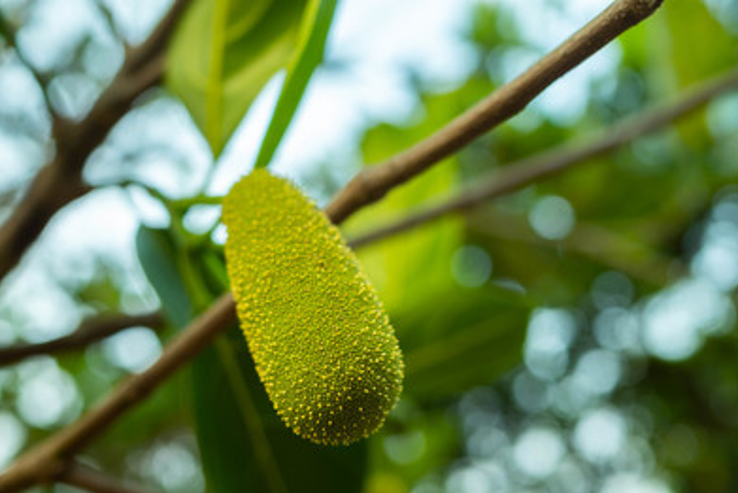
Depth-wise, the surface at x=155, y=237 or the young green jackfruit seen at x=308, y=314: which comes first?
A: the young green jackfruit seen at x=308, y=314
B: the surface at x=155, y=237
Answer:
A
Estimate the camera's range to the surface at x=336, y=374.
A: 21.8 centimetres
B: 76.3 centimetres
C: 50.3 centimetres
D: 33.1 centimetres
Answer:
D
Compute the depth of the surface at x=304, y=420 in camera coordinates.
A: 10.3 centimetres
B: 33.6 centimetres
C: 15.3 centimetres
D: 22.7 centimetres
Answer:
B
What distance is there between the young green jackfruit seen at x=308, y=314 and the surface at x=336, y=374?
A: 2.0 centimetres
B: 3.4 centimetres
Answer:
A
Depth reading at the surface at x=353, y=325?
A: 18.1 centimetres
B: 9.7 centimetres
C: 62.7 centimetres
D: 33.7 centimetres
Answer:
D
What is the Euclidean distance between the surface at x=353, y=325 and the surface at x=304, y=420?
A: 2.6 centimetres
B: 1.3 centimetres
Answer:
A
